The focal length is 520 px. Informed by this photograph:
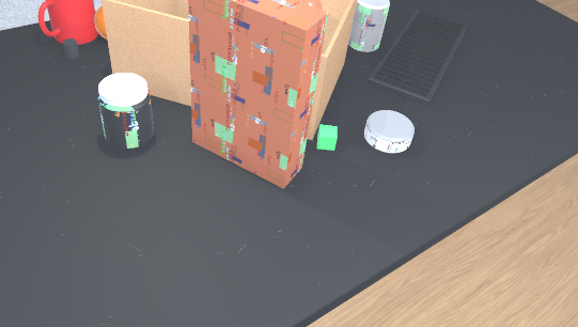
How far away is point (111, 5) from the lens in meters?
0.846

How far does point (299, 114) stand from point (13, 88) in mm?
539

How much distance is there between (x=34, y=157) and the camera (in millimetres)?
813

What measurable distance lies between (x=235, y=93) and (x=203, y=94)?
65 millimetres

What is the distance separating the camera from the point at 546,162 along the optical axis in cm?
93.2

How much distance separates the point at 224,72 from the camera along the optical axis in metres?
0.737

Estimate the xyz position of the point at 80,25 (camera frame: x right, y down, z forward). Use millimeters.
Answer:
(-404, -269, 1016)

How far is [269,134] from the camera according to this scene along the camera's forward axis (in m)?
0.763

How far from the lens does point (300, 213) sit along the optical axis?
78.8 cm

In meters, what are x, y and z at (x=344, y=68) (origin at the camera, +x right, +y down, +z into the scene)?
(0.116, -0.198, 1.080)

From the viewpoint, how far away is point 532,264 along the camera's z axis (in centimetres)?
166.6

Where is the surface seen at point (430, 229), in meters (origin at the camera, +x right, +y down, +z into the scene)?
(0.215, 0.100, 0.791)

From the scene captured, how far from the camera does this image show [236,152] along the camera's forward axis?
82.7 cm

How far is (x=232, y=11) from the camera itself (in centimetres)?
66.6
